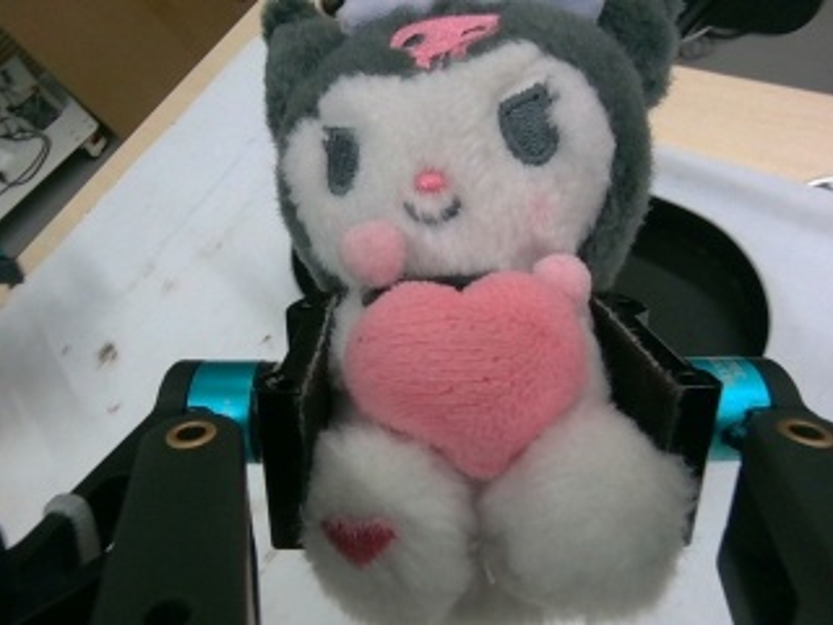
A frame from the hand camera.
If this photo were flipped vertically, which side of the small red heart near <360, 540> would the plush toy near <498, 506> appear on, left or right?
(A) left
(B) right
Answer:
B
After a 180-degree roll of the camera about its lens axis, is the plush toy pictured to the right or left of the small red heart near <360, 540>?
(A) right
(B) left
Answer:
B
Suppose you tipped the photo onto its side so its top edge faced right. Which of the plush toy or the pink heart near <464, 358> would sit nearer the right edge?
(A) the plush toy
(B) the pink heart
Answer:
B
